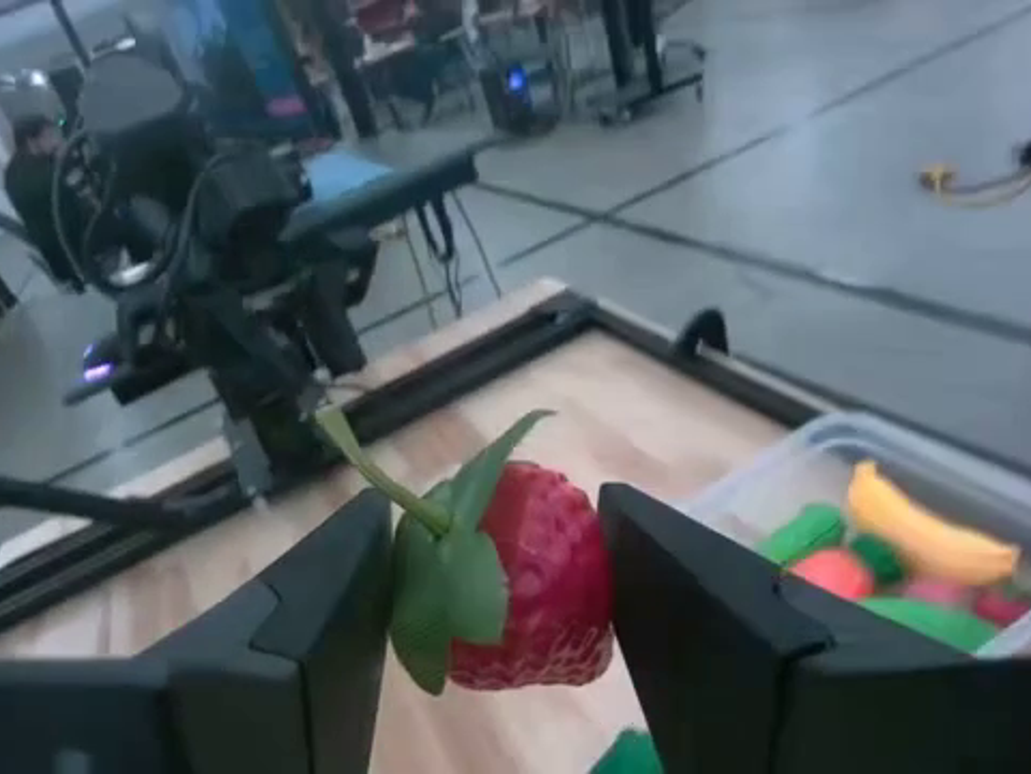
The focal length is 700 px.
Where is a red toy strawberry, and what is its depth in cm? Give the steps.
Position in the image: (501, 557)
Opposite edges: (396, 566), (588, 503)
Apparent span = √((588 - 396)² + (566 - 503)²) = 202 px
Actual span ≈ 2.8 cm
Distance = focal length × actual span / apparent span = 700 × 2.8 / 202 = 9.7 cm
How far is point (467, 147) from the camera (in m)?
1.158
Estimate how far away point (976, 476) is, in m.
0.395
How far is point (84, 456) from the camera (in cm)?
303.8
